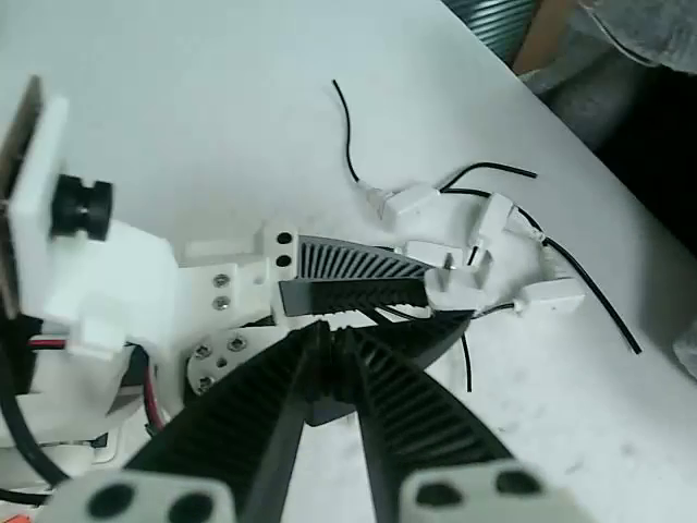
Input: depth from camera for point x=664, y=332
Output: about 43.3 cm
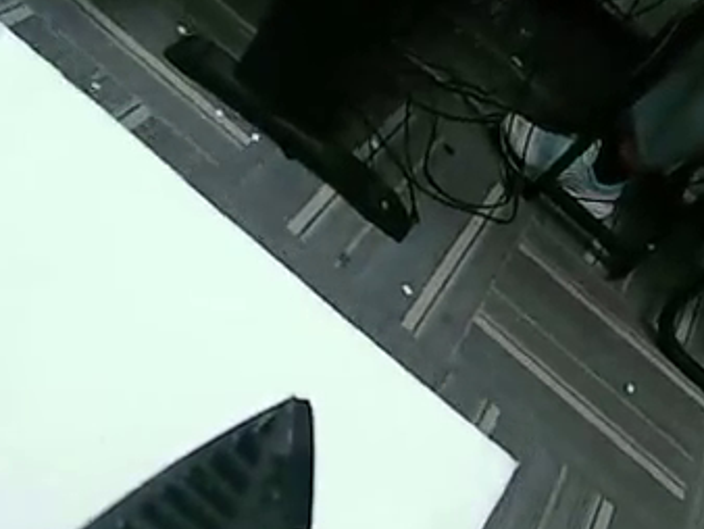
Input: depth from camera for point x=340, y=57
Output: about 134.1 cm
